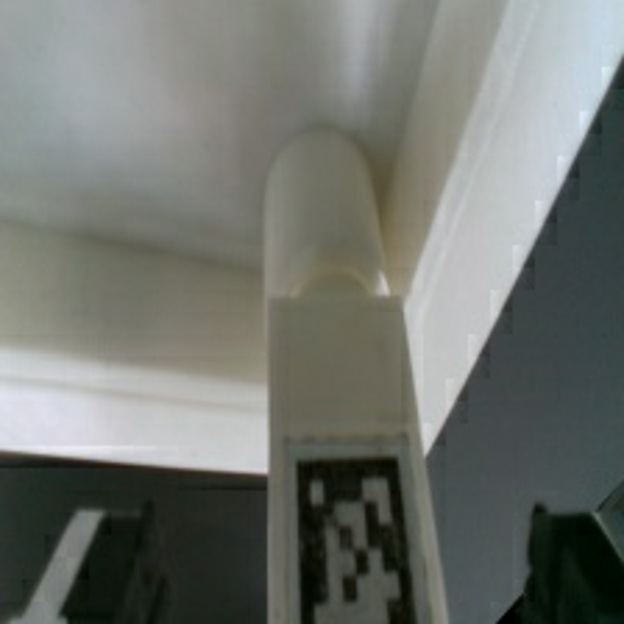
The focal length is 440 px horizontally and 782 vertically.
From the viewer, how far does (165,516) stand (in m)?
0.211

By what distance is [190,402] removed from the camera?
124 mm

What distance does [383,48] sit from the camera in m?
0.109

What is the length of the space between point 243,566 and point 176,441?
126mm

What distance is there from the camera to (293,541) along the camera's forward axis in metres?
0.072

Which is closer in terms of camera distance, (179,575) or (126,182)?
(126,182)

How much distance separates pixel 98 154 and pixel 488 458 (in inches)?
7.06

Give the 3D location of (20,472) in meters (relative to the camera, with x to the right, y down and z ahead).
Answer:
(-0.124, 0.039, 0.184)

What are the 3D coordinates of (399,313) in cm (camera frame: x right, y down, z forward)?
(1.8, 0.1, 9.6)

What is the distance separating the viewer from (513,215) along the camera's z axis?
0.102 meters

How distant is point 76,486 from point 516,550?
0.777ft

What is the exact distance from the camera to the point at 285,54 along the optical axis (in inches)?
4.24

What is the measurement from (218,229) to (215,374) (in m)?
0.025

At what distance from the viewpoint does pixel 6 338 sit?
112 millimetres

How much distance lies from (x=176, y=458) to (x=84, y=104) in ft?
0.202

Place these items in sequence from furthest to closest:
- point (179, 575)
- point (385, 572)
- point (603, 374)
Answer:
point (179, 575)
point (603, 374)
point (385, 572)

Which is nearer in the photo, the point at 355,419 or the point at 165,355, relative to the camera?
the point at 355,419

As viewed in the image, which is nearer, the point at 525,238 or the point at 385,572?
the point at 385,572

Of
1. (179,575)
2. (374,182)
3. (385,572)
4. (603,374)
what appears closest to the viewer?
(385,572)

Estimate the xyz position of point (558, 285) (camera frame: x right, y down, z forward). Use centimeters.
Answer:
(8.7, -0.4, 15.9)

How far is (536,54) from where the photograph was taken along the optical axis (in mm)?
83

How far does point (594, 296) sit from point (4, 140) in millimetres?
191

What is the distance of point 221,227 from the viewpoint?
130 millimetres
